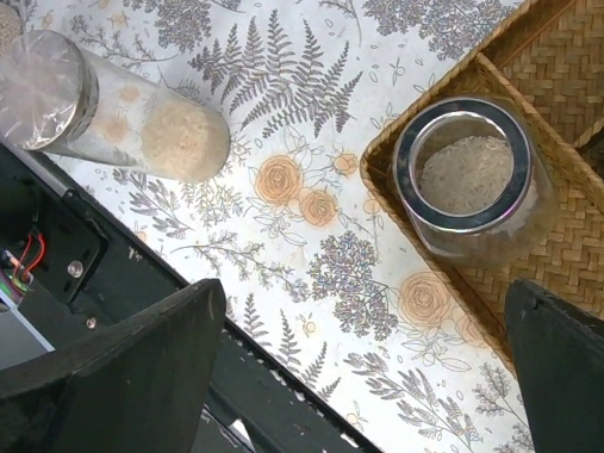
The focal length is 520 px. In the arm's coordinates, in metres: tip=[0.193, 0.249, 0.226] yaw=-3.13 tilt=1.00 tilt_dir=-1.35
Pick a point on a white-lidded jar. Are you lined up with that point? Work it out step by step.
White-lidded jar: pixel (80, 110)
Spot straight below the gripper: (452, 276)
Gap right in the image ≈ -0.185 m
Gap up in the image ≈ 0.093 m
Image right, in the arm's axes = (cos(yaw), sin(yaw)) = (cos(-3.13), sin(-3.13)) = (-1.000, -0.012)
Image up, in the arm's axes = (-sin(yaw), cos(yaw)) = (0.012, -1.000)
Move = gap right · image right + gap up · image up = -0.185 · (-1.000, -0.012) + 0.093 · (0.012, -1.000) = (0.186, -0.091) m
Target = tip + move = (0.193, 0.249) + (0.186, -0.091) = (0.379, 0.158) m
Length of the move = √(0.186² + (-0.091)²) = 0.207 m
Lined up (within 0.02 m)? 0.207 ≥ 0.02, so no
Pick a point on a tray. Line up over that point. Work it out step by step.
Tray: pixel (581, 56)
Spot straight below the gripper: (452, 276)
Gap right in the image ≈ 0.083 m
Gap up in the image ≈ 0.145 m
Image right, in the arm's axes = (cos(yaw), sin(yaw)) = (cos(-3.13), sin(-3.13)) = (-1.000, -0.012)
Image up, in the arm's axes = (-sin(yaw), cos(yaw)) = (0.012, -1.000)
Move = gap right · image right + gap up · image up = 0.083 · (-1.000, -0.012) + 0.145 · (0.012, -1.000) = (-0.081, -0.146) m
Target = tip + move = (0.193, 0.249) + (-0.081, -0.146) = (0.112, 0.103) m
Length of the move = √((-0.081)² + (-0.146)²) = 0.167 m
Lined up already (within 0.02 m)? 0.167 ≥ 0.02, so no
